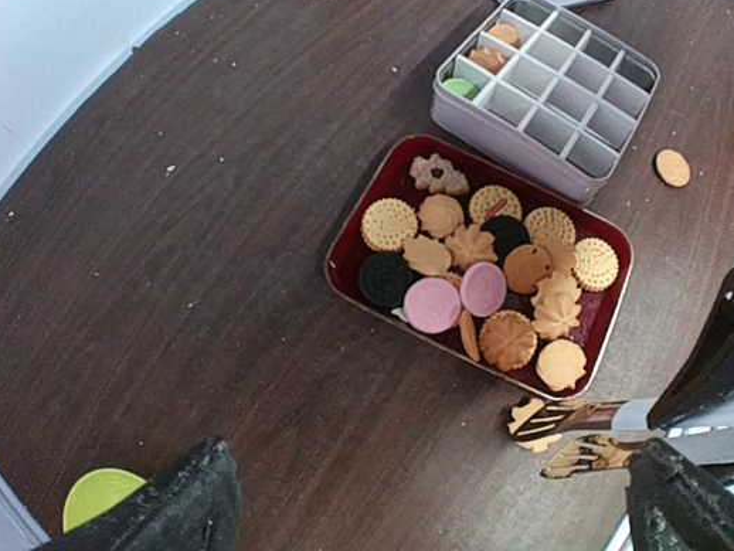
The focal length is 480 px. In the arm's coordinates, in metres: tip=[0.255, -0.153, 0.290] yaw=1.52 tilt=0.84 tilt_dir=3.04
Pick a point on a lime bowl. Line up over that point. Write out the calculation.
Lime bowl: pixel (98, 495)
Spot straight below the gripper: (415, 438)
Offset right in the image ~ -0.255 m
Offset up in the image ~ -0.075 m
Image right, in the arm's axes = (cos(yaw), sin(yaw)) = (cos(1.52), sin(1.52)) = (0.051, 0.999)
Image up, in the arm's axes = (-sin(yaw), cos(yaw)) = (-0.999, 0.051)
Move = offset right * image right + offset up * image up = -0.255 * (0.051, 0.999) + (-0.075) * (-0.999, 0.051) = (0.062, -0.259) m
New position = tip + move = (0.255, -0.153) + (0.062, -0.259) = (0.317, -0.412) m
Distance to move = sqrt(0.062**2 + (-0.259)**2) = 0.266 m
Lined up before the move (within 0.02 m)? 0.266 >= 0.02, so no
